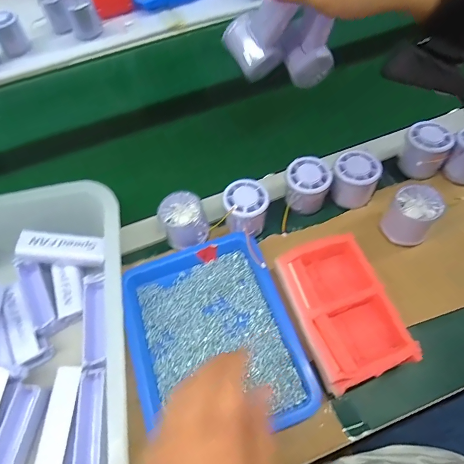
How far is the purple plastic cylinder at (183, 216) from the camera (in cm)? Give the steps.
Opposite edges: (172, 192), (192, 246)
True size ≈ 7.4 cm
Size in the image = √((192 − 172)² + (246 − 192)²) = 58 px
Focal length ≈ 360 px
Distance from the camera = focal length × true size ÷ size in the image = 360 × 7.4 ÷ 58 = 45.9 cm
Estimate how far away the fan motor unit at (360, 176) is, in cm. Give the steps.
Opposite edges: (355, 150), (355, 208)
True size ≈ 7.7 cm
Size in the image = 208 − 150 = 58 px
Distance from the camera = focal length × true size ÷ size in the image = 360 × 7.7 ÷ 58 = 47.8 cm
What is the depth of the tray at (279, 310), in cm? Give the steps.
Opposite edges: (129, 353), (306, 353)
True size ≈ 19.9 cm
Size in the image = 306 − 129 = 177 px
Distance from the camera = focal length × true size ÷ size in the image = 360 × 19.9 ÷ 177 = 40.5 cm
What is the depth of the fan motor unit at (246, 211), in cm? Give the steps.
Opposite edges: (250, 179), (250, 234)
True size ≈ 7.2 cm
Size in the image = 234 − 179 = 55 px
Distance from the camera = focal length × true size ÷ size in the image = 360 × 7.2 ÷ 55 = 47.1 cm
